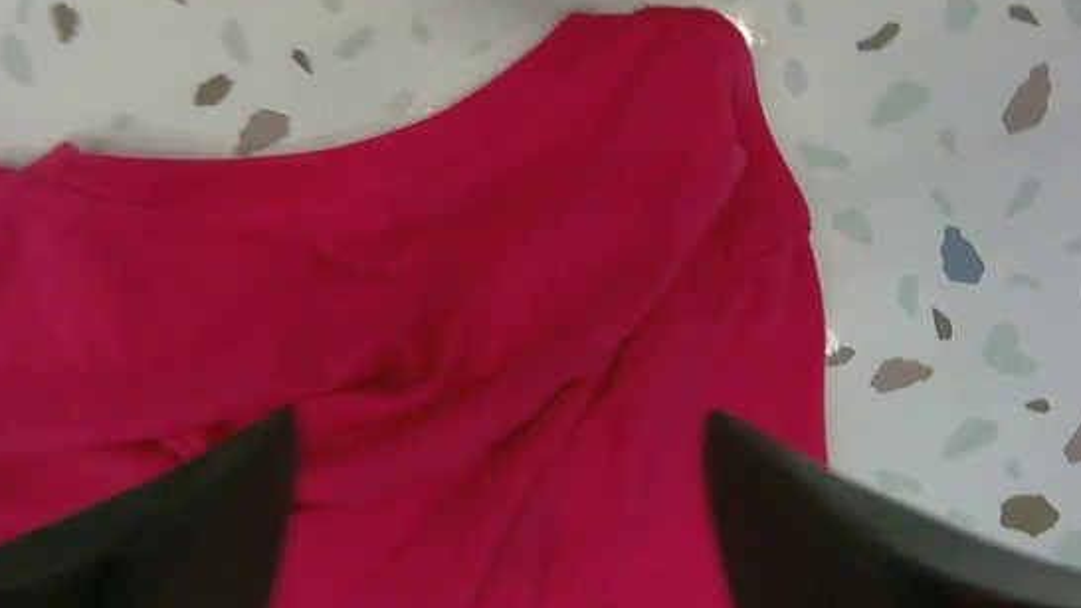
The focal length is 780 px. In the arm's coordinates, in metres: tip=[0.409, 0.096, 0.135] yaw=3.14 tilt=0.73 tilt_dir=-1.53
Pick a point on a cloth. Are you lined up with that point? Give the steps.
Cloth: at (505, 296)
Where the gripper would land, going straight down: (516, 341)
Error right in the picture ≈ -0.003 m
Error up in the picture ≈ 0.015 m
Picture right, in the arm's axes = (cos(yaw), sin(yaw)) = (cos(3.14), sin(3.14)) = (-1.000, 0.002)
Picture up, in the arm's axes = (-sin(yaw), cos(yaw)) = (-0.002, -1.000)
Move = error right · picture right + error up · picture up = -0.003 · (-1.000, 0.002) + 0.015 · (-0.002, -1.000) = (0.003, -0.015) m
Goal = tip + move = (0.409, 0.096) + (0.003, -0.015) = (0.412, 0.081) m
Distance to move = √(0.003² + (-0.015)²) = 0.015 m
Lined up (within 0.02 m)? 0.015 < 0.02, so yes
